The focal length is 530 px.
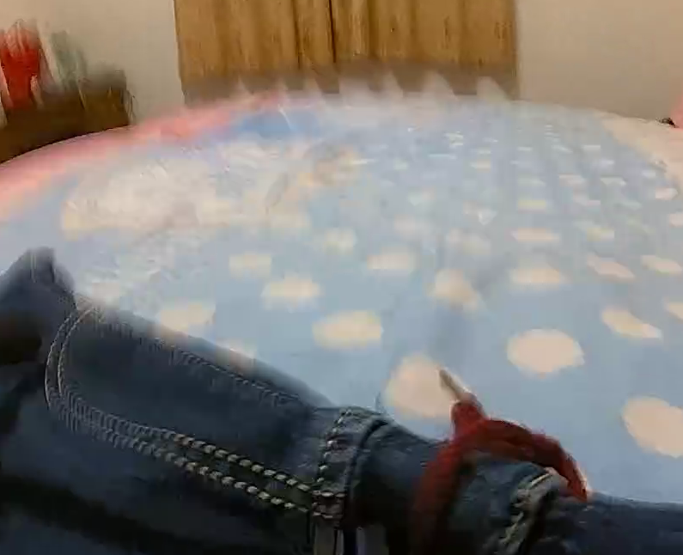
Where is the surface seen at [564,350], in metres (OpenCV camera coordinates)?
(0.097, 0.029, 0.215)

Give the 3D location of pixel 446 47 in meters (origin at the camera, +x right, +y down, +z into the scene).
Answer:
(0.421, -0.983, 2.037)

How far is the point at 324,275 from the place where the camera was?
31.3cm

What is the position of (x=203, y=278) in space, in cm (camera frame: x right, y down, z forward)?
(-8.8, -0.1, 33.3)

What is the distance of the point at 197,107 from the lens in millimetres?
2481

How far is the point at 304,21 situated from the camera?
2122 mm

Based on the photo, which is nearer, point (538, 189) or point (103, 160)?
point (538, 189)

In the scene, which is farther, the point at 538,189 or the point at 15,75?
the point at 15,75

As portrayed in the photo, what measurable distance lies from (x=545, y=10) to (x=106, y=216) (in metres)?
2.042

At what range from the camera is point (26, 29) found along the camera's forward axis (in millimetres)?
2215

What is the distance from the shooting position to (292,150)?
2.278 ft

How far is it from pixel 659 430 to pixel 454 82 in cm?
220.9

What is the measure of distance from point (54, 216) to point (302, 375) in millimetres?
476

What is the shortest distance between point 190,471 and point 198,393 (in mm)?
27

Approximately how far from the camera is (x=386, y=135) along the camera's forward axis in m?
0.770

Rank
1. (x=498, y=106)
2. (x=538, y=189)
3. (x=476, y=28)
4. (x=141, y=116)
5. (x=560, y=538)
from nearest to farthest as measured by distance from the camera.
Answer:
(x=560, y=538) → (x=538, y=189) → (x=498, y=106) → (x=476, y=28) → (x=141, y=116)

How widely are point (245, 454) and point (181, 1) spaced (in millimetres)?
2600

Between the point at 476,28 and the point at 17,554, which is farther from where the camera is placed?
the point at 476,28

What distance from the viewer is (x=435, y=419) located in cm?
18.1

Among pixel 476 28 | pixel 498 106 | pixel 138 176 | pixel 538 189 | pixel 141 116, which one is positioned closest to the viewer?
pixel 538 189

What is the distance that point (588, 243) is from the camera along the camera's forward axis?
33.5 cm

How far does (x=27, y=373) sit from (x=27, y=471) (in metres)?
0.041

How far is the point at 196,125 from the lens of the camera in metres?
1.052
